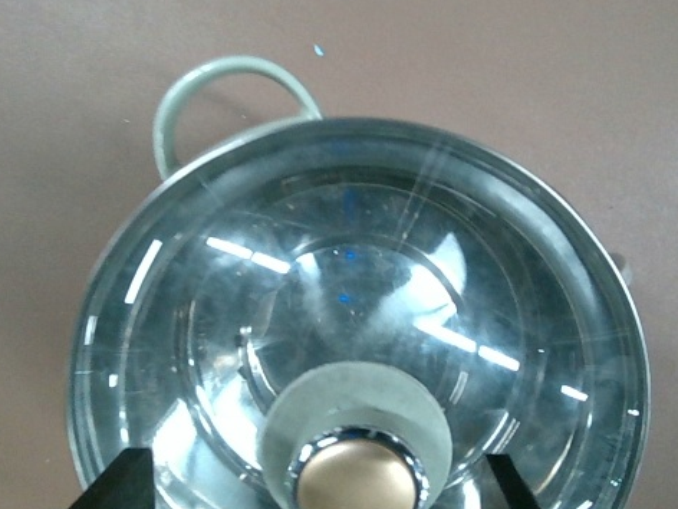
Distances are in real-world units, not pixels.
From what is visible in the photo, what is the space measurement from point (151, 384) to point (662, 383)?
315mm

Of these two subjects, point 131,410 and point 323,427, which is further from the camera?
point 131,410

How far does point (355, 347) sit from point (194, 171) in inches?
5.00

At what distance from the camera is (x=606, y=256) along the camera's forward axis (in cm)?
22.5

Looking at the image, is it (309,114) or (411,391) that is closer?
(411,391)

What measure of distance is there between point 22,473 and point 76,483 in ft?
0.12

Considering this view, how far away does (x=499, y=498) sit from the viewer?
0.421 ft

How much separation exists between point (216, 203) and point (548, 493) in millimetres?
195

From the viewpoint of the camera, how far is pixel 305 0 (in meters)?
0.34

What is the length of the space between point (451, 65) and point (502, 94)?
35mm

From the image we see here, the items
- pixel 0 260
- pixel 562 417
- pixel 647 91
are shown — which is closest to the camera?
pixel 562 417

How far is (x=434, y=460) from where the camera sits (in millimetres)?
181

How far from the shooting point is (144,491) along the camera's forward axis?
14.3 centimetres

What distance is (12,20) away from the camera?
0.35m

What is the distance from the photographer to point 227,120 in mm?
347

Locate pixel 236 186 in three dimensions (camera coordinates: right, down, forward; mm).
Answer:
(-42, -28, 229)

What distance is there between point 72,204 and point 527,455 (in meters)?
0.30

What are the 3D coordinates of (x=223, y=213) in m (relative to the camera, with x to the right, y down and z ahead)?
(-0.048, -0.017, 0.236)

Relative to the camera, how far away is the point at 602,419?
9.39 inches

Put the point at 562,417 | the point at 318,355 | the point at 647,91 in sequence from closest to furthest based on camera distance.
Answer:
the point at 562,417 → the point at 318,355 → the point at 647,91

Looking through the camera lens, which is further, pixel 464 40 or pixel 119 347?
pixel 464 40

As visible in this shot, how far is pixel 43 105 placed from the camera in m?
0.35

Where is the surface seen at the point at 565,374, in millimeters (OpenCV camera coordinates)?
(105, 56, 253)
